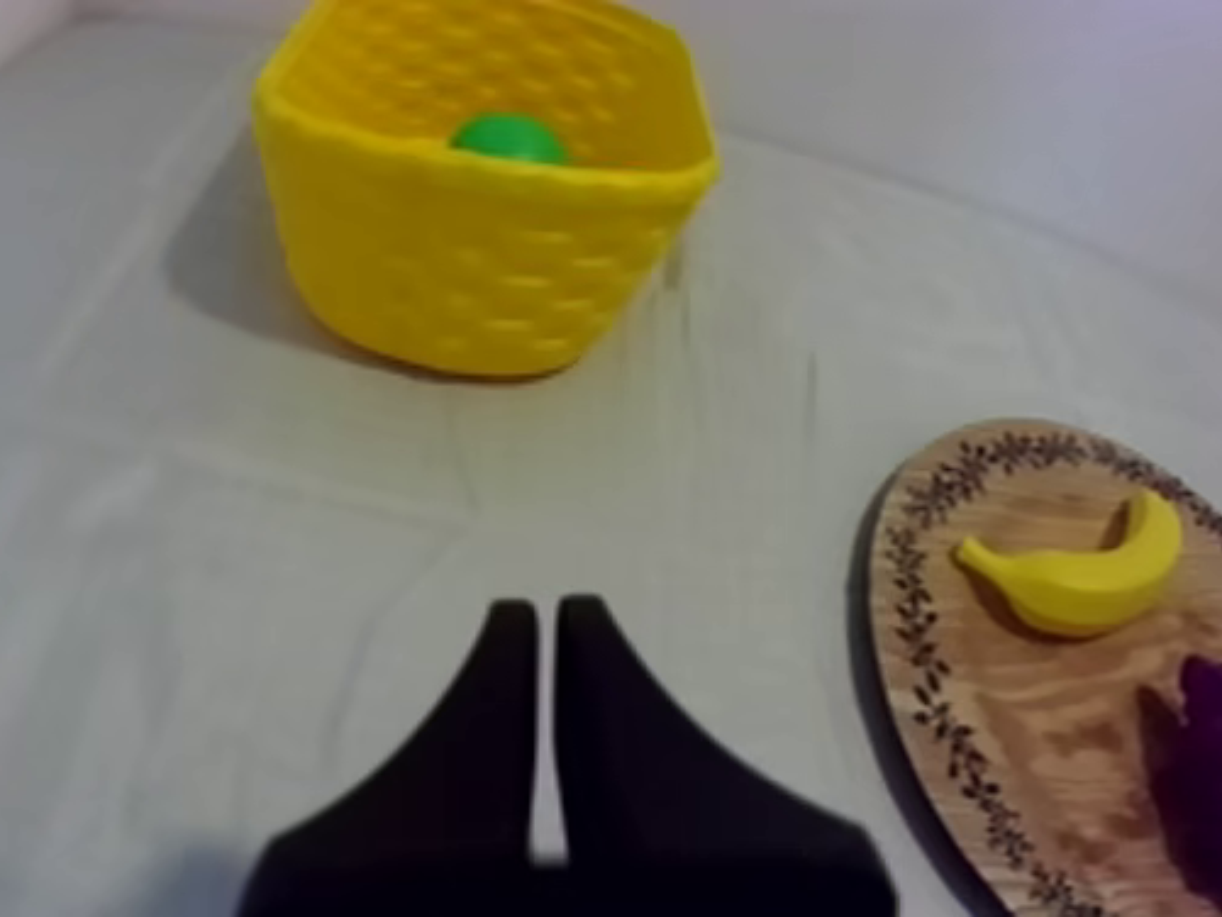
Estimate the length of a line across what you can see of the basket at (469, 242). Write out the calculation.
Physical size ≈ 17.8 cm
Edge pixels: (269, 190), (706, 190)
Apparent size = 706 - 269 = 437 px
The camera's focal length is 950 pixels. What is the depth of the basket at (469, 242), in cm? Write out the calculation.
Distance = focal length · physical size / apparent size = 950 · 17.8 / 437 = 38.7 cm
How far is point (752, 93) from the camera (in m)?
0.665
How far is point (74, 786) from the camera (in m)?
0.263
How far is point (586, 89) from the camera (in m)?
0.513
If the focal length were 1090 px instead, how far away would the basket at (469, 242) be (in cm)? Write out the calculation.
Distance = focal length · physical size / apparent size = 1090 · 17.8 / 437 = 44.4 cm
